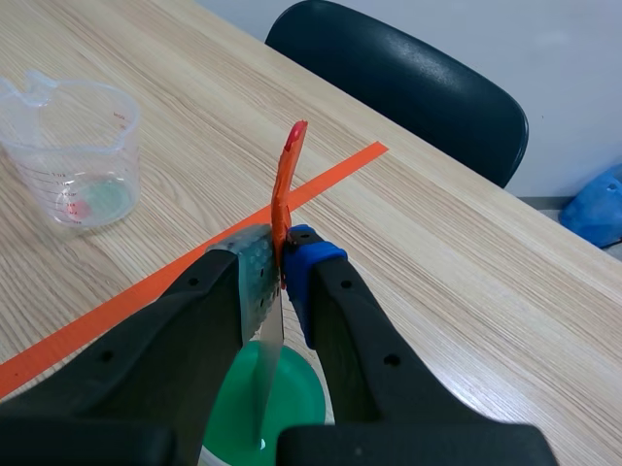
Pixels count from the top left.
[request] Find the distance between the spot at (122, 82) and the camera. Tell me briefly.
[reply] Around 457 millimetres.
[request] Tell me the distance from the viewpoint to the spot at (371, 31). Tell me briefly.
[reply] Looks like 564 millimetres.
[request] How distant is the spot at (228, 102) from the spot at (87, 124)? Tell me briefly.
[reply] About 192 millimetres.
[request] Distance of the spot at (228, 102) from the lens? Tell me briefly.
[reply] It's roughly 474 millimetres from the lens.
